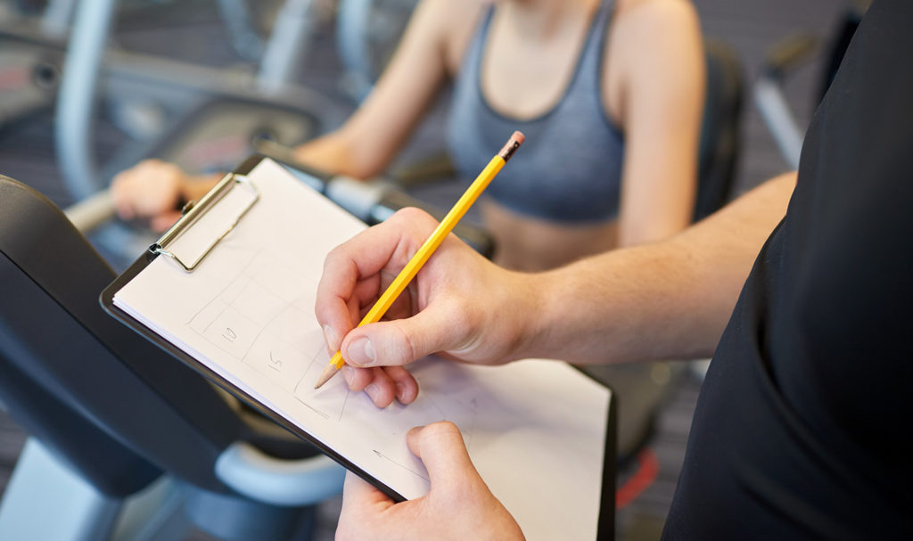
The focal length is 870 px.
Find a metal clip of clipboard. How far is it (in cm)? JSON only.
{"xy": [199, 214], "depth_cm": 50.2}
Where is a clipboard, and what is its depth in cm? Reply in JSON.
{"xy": [217, 243], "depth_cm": 50.2}
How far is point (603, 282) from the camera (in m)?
0.575
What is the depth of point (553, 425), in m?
0.542
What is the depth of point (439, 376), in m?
0.534
